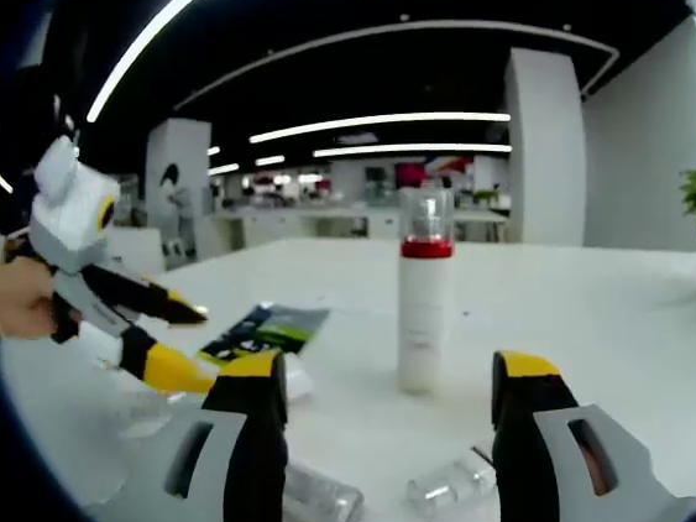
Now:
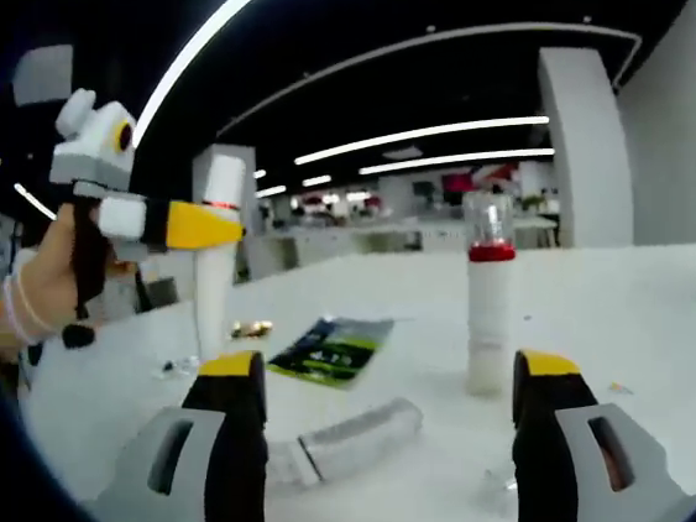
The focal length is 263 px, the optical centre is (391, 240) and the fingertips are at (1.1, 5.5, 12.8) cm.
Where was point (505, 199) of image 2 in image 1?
[445, 196]
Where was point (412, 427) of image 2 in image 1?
[340, 427]
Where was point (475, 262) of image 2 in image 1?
[407, 258]
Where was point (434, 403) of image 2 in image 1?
[364, 401]
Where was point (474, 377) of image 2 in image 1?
[403, 376]
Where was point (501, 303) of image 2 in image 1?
[432, 301]
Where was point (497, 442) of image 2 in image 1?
[426, 446]
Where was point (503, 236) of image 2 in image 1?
[440, 233]
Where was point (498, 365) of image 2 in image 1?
[427, 364]
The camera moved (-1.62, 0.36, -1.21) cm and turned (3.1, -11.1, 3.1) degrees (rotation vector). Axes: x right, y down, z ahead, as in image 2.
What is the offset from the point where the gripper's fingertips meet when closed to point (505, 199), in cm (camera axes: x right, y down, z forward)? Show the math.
Match in image 1: (445, 196)
Lens distortion: small
Without the rotation = (445, 196) rotated by (-3.1, 11.1, -3.1) degrees = (498, 204)
Shift in x = 498 − 505 = -7 px, too small to triangulate
Estimated depth ≈ 18.3 cm
Right of the camera ≈ 8.6 cm
Down from the camera ≈ -3.1 cm
Offset = (right, down, depth) − fingertips = (8.6, -3.1, 18.3) − (1.1, 5.5, 12.8) = (7.5, -8.6, 5.5) cm
Between the fingers? no
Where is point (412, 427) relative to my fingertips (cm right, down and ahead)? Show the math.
Match in image 1: (340, 427)
Lens distortion: too large to triangulate
Estimated depth ≈ 15.7 cm
Right of the camera ≈ 1.6 cm
Down from the camera ≈ 13.7 cm
Offset = (right, down, depth) − fingertips = (1.6, 13.7, 15.7) − (1.1, 5.5, 12.8) = (0.5, 8.2, 2.9) cm
Between the fingers? no
